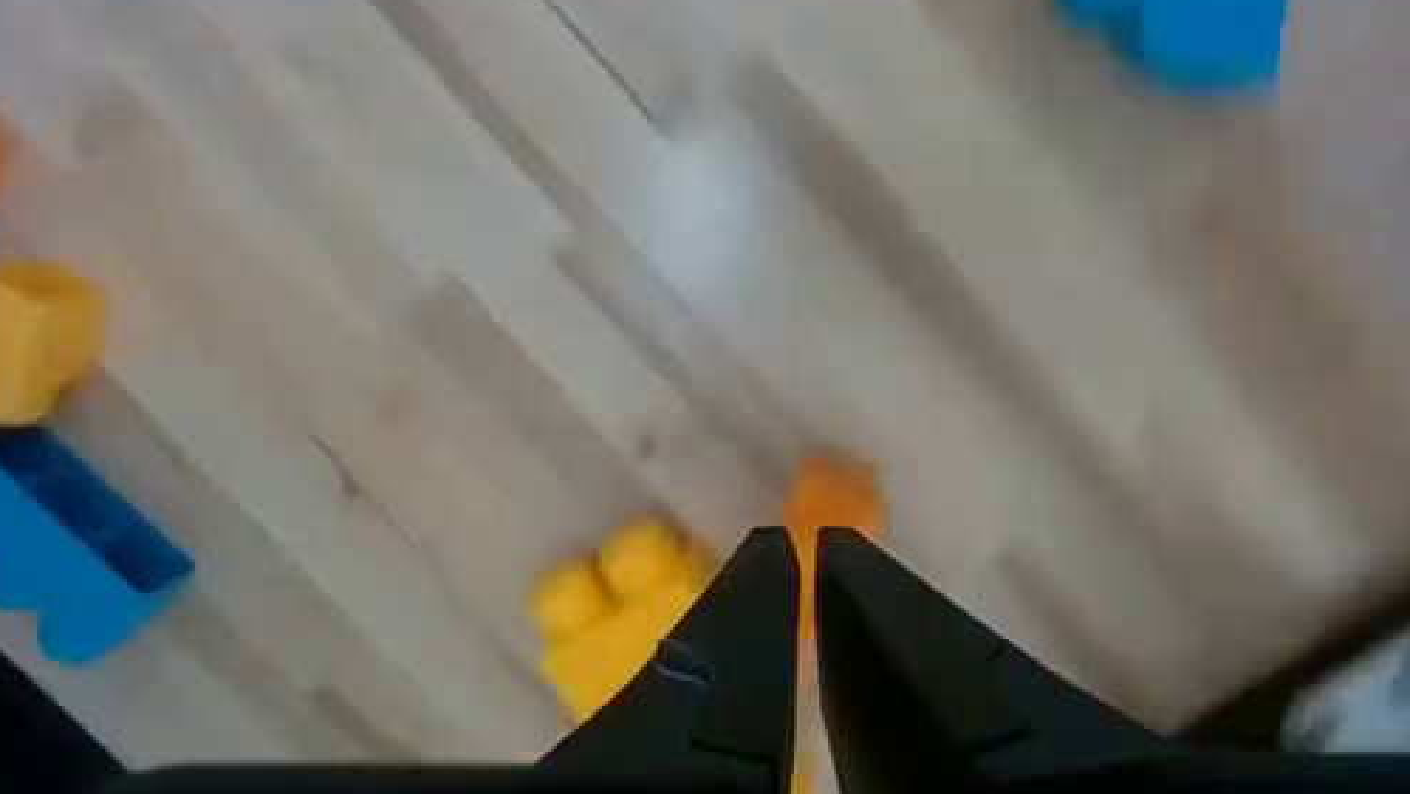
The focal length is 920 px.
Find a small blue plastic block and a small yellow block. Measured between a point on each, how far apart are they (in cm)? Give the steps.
Small blue plastic block: at (12, 507), depth: about 33.4 cm
Small yellow block: at (24, 337), depth: about 31.4 cm
Difference across the image: about 6.3 cm
Depth difference = 33.4 - 31.4 = 2.0 cm
Total distance = sqrt(difference across the image^2 + depth difference^2) = sqrt(6.3^2 + 2.0^2) = 6.6 cm
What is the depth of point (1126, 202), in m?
0.284
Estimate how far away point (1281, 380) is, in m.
0.293
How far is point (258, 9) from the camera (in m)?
0.301
